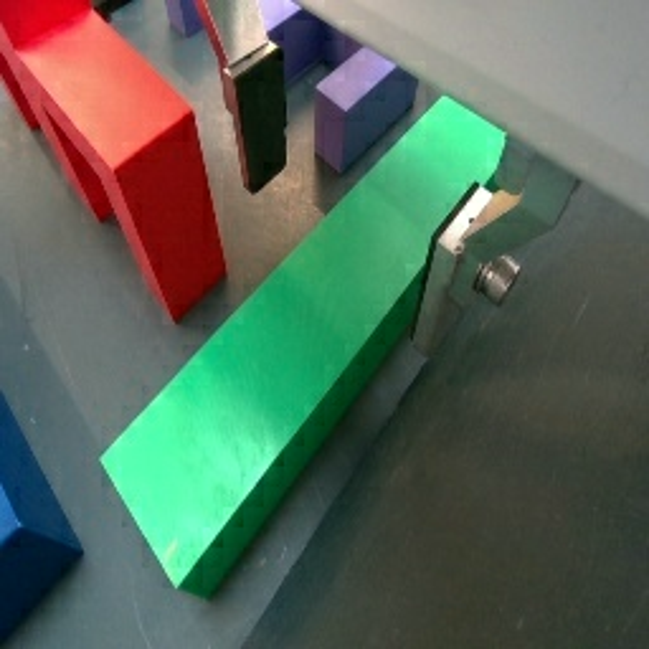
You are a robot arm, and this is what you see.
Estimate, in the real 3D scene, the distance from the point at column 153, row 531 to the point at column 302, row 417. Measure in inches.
Just about 1.9 in.

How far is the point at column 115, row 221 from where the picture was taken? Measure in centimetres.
Roughly 19.6 cm from the viewpoint.

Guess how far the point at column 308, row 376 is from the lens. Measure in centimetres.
Looks like 12.5 cm.

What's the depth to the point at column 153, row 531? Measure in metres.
It's roughly 0.107 m from the lens.

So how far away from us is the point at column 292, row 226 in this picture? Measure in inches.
7.8 in from the camera.

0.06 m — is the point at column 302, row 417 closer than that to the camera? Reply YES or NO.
NO

